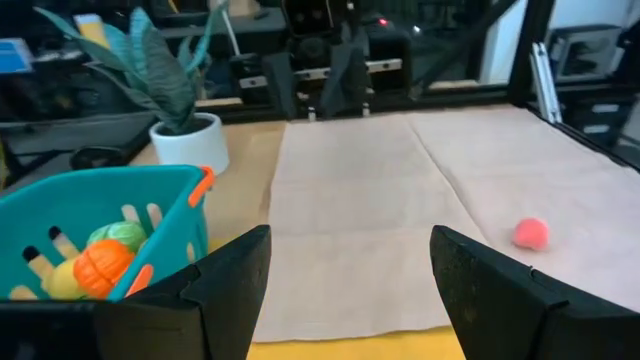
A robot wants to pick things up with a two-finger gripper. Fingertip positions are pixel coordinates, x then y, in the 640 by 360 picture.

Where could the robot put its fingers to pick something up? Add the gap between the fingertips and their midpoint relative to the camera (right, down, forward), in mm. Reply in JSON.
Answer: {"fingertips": [[501, 232], [558, 246]], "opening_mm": 49, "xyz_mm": [204, 55, 316]}

